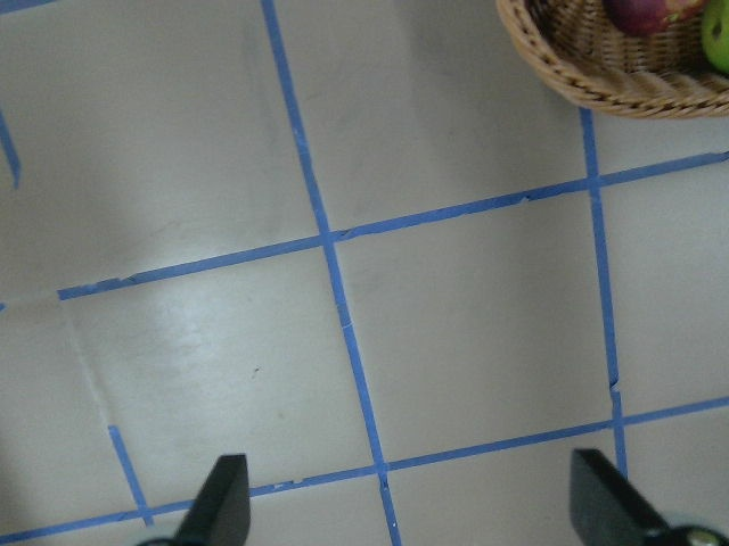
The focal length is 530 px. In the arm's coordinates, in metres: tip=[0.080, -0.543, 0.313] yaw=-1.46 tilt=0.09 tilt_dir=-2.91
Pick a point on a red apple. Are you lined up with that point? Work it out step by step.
Red apple: at (639, 17)
Spot straight below the gripper: (378, 270)
Error right in the picture ≈ 0.207 m
Error up in the picture ≈ 0.200 m
Picture right, in the arm's axes = (cos(yaw), sin(yaw)) = (cos(-1.46), sin(-1.46)) = (0.111, -0.994)
Picture up, in the arm's axes = (-sin(yaw), cos(yaw)) = (0.994, 0.111)
Move = error right × picture right + error up × picture up = 0.207 × (0.111, -0.994) + 0.200 × (0.994, 0.111) = (0.222, -0.184) m
New position = tip + move = (0.080, -0.543) + (0.222, -0.184) = (0.302, -0.727) m
Length of the move = √(0.222² + (-0.184)²) = 0.288 m
Lined up (within 0.02 m)? 0.288 ≥ 0.02, so no
